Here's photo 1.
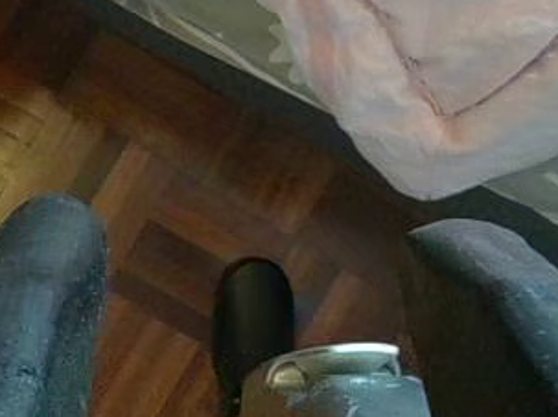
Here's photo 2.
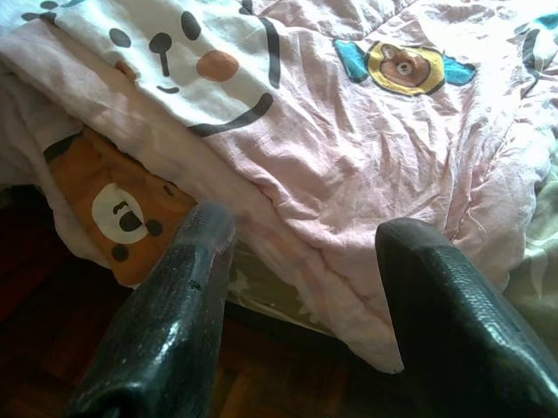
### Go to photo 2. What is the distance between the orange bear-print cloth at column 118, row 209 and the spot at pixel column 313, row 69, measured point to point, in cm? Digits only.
21.4

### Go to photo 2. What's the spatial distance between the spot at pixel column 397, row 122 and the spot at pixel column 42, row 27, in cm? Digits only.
31.2

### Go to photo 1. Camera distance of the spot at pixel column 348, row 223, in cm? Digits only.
69.5

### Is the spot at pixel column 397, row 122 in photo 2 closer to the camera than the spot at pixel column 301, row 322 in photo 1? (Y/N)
Y

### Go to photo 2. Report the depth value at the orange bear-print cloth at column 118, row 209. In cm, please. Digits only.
31.4

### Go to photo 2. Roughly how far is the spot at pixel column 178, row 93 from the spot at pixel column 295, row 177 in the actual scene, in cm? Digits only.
11.8

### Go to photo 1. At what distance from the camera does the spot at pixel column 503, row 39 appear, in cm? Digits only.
27.0

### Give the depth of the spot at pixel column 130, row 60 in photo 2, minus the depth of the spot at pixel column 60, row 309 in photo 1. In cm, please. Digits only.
21.7

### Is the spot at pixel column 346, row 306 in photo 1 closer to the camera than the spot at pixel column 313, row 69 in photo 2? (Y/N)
N

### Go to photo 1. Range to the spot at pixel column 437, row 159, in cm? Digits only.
31.7

